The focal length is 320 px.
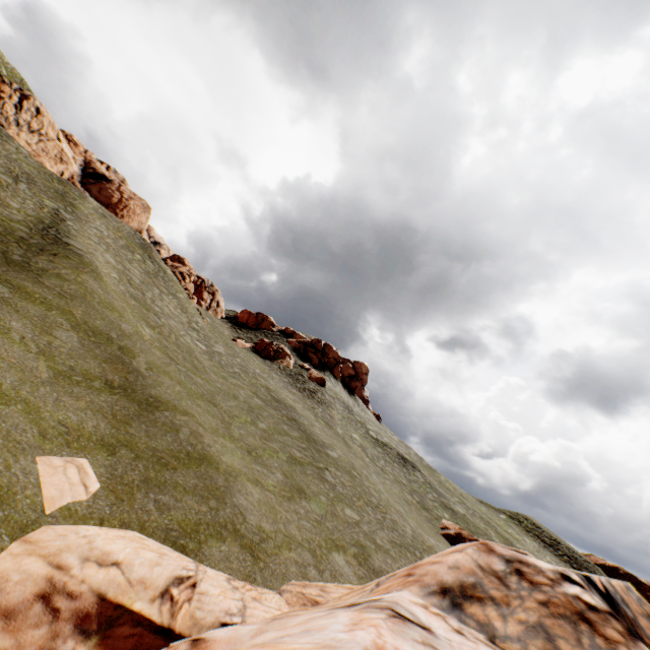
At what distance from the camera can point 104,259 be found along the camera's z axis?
2422 cm

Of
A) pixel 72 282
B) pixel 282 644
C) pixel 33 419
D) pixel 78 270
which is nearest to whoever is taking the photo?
pixel 282 644

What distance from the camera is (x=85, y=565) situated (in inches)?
249

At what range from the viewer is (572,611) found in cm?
582

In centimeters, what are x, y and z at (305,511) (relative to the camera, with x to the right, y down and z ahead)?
(-91, 854, 1489)

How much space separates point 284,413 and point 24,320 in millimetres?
19127

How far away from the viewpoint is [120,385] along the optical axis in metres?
13.2

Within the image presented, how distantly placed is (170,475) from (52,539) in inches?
169

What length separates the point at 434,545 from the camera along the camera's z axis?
2153 cm

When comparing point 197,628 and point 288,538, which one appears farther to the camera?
point 288,538

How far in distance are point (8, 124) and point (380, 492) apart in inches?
2136

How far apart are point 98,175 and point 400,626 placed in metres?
59.0

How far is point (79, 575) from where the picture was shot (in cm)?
610

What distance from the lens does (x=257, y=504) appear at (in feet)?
41.0

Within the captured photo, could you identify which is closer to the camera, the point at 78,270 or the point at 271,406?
the point at 78,270

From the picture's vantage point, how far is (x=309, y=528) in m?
13.7

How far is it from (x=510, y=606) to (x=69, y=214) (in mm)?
36363

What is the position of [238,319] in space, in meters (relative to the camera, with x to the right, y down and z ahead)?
(-16.37, -1.05, 61.25)

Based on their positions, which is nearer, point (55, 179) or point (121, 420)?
point (121, 420)

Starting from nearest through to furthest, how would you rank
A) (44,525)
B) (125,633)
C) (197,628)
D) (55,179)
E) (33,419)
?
(125,633) < (197,628) < (44,525) < (33,419) < (55,179)

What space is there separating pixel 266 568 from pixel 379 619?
7203 millimetres

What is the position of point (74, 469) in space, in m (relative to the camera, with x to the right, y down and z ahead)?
(-6.42, 3.71, 8.34)

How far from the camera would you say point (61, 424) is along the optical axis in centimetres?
945
